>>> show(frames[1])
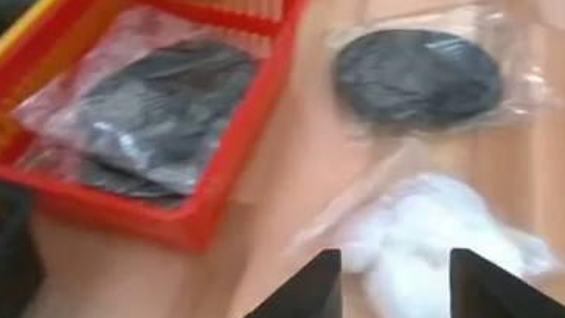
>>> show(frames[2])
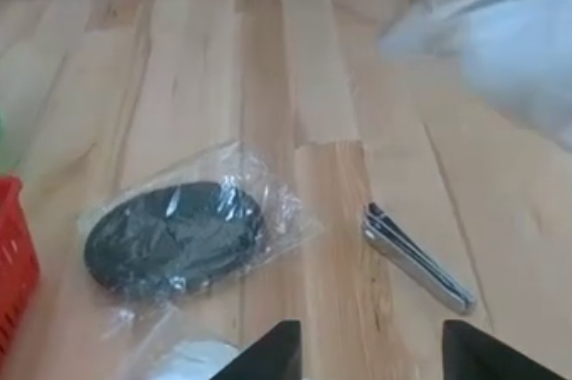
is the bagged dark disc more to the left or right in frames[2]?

left

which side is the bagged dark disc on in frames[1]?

right

